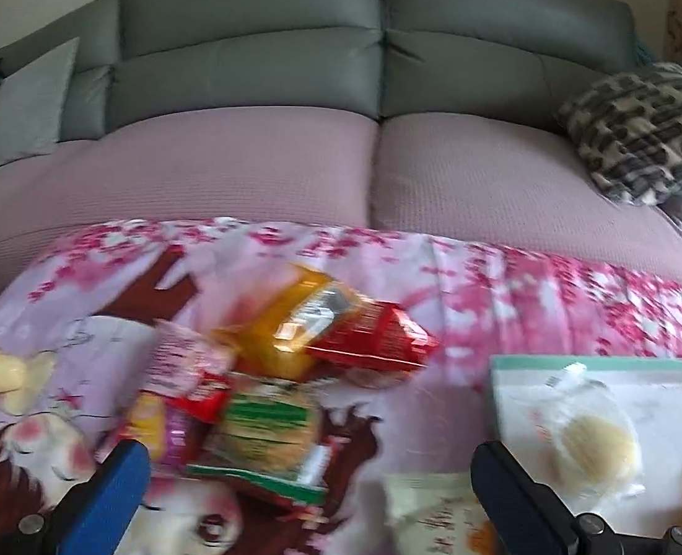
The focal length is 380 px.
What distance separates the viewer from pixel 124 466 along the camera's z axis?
0.080 m

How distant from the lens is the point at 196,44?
86.6 cm

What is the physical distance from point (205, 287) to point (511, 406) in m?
0.253

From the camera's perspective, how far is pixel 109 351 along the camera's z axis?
0.251m

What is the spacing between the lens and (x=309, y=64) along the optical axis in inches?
32.86

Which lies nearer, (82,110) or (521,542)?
(521,542)

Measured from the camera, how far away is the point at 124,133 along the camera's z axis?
0.781 m

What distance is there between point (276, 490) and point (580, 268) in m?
0.378

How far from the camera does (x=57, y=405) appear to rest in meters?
0.210

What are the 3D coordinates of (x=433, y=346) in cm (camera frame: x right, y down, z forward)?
(6.7, 4.9, 26.7)

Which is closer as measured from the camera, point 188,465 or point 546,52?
point 188,465

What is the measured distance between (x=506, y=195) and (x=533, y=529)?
478 millimetres

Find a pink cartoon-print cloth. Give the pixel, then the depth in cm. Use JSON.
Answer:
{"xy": [526, 291], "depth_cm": 32.3}

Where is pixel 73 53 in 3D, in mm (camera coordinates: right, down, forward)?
(-805, -763, 831)

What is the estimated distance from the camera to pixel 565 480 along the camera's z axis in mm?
176

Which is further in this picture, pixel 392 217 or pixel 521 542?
pixel 392 217

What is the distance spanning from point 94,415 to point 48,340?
0.342 feet

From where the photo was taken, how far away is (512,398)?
20.4 cm
